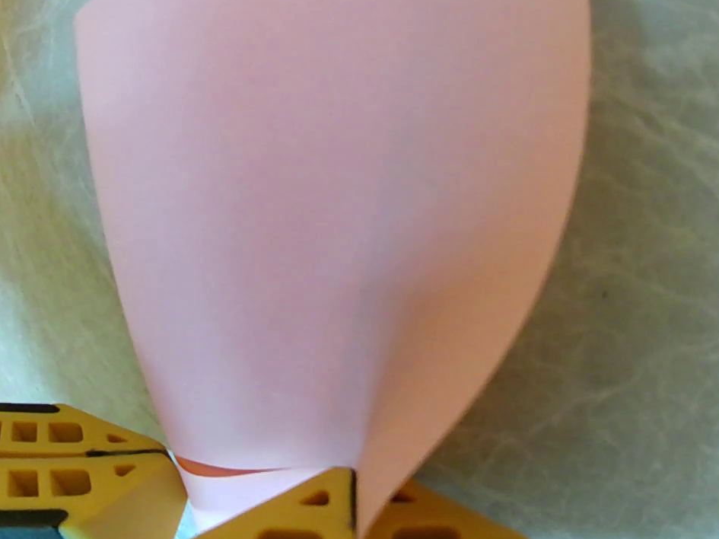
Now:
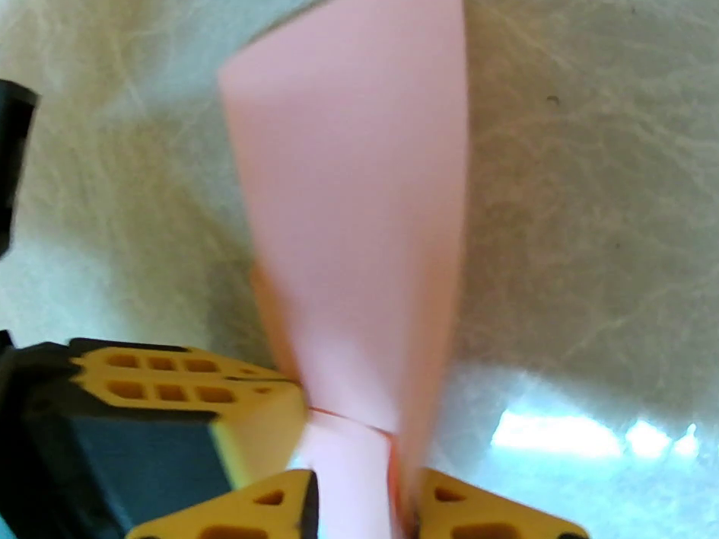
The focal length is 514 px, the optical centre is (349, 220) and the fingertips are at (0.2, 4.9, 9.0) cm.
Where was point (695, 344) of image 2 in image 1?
[706, 419]
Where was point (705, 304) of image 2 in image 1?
out of view
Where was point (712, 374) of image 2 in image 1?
out of view
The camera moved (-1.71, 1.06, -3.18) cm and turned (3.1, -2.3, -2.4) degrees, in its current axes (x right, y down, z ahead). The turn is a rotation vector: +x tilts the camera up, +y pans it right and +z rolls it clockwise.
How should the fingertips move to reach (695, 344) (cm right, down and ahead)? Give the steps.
Match in image 1: (706, 419)
Lens distortion: too large to triangulate
Depth by eye ≈ 8.8 cm
Right of the camera ≈ 7.5 cm
Down from the camera ≈ 2.7 cm
Offset = (right, down, depth) - fingertips = (7.5, 2.7, 8.8) - (0.2, 4.9, 9.0) = (7.3, -2.2, -0.2) cm
Between the fingers? no
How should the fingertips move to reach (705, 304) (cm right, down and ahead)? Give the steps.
Match in image 1: out of view, so can't triangulate
Depth by eye ≈ 8.7 cm
Right of the camera ≈ 7.5 cm
Down from the camera ≈ 1.8 cm
Offset = (right, down, depth) - fingertips = (7.5, 1.8, 8.7) - (0.2, 4.9, 9.0) = (7.3, -3.1, -0.3) cm
Between the fingers? no
